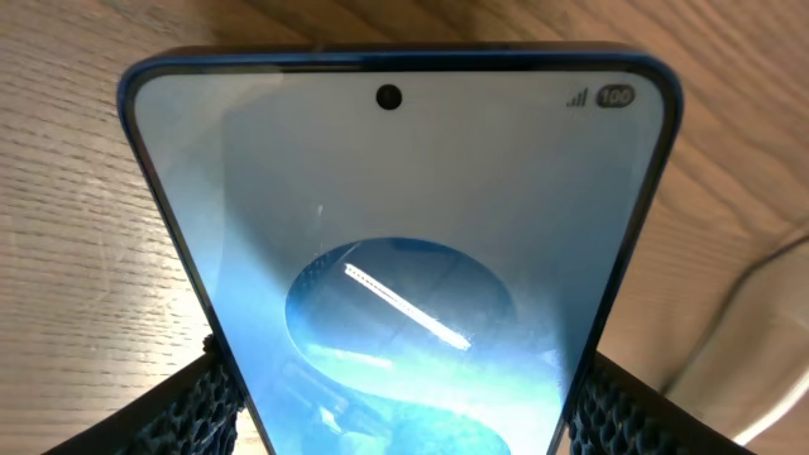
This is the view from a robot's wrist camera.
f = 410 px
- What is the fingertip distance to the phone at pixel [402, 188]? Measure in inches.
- 2.1 inches
